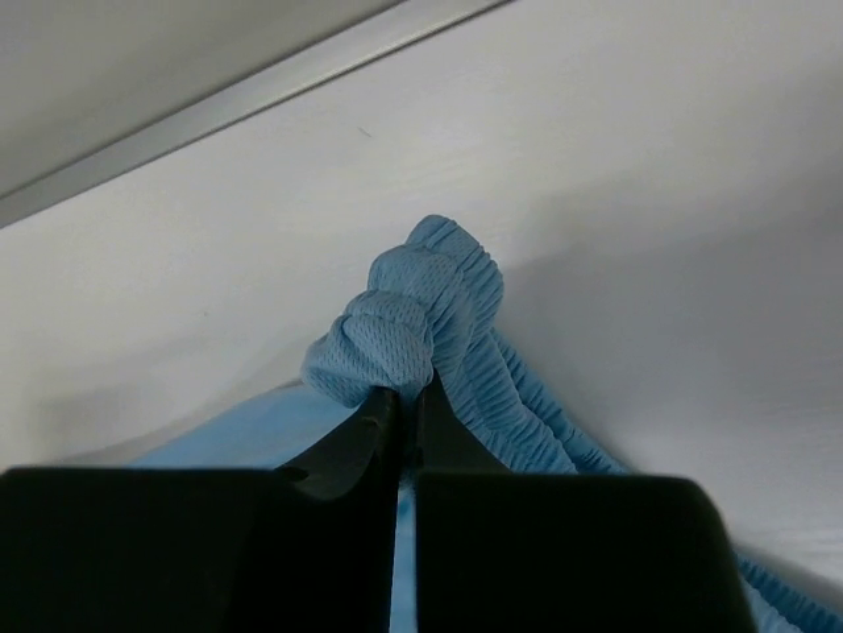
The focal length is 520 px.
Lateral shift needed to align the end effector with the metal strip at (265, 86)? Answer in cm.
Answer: Close to 9.2 centimetres left.
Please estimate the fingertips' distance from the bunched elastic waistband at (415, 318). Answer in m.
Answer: Roughly 0.020 metres.
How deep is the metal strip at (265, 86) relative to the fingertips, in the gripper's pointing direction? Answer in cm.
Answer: 20.6 centimetres or so.
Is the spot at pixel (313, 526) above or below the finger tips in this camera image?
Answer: In the camera image, the spot at pixel (313, 526) is below the finger tips.
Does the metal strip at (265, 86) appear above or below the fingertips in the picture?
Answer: The metal strip at (265, 86) appears above the fingertips in the picture.
